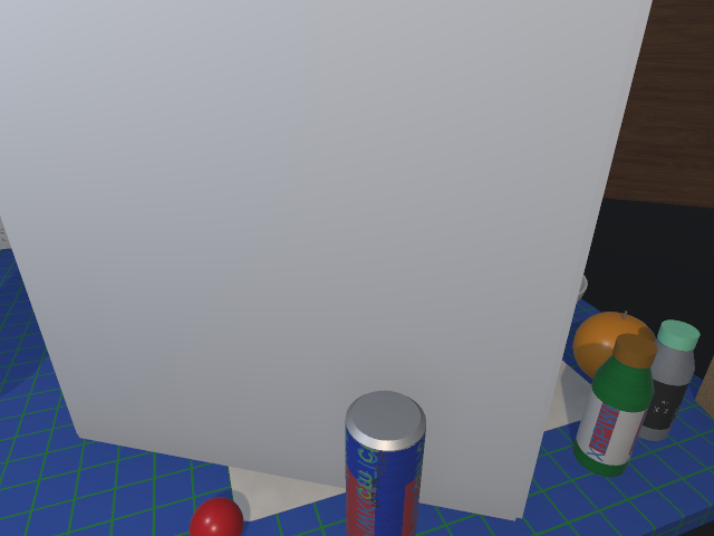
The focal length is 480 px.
- Which one is closer up, the spot at (113, 369) or the can at (384, 465)? Answer in a sentence.
- It looks like the can at (384, 465) is nearer.
- How far is the bottle at (669, 376) from where the picture was taken (centimeters)? No need to be exact. Answer in a sentence.
- It's roughly 44 cm from the lens.
- how far is the bottle at (669, 376) from the can at (384, 465) in real life
[centimeters] No need to be exact. Tell me briefly.
- approx 30 cm
- does the spot at (633, 384) exceed 90 cm in distance from the camera
- nope
- Guess how far the spot at (383, 389) is from the lens. [centimeters] No need to be exact. Tell me briefly.
- About 36 cm from the camera.
- Let me know the depth of the spot at (60, 243). [centimeters] No need to be exact. Tell me briefly.
- Close to 36 cm.
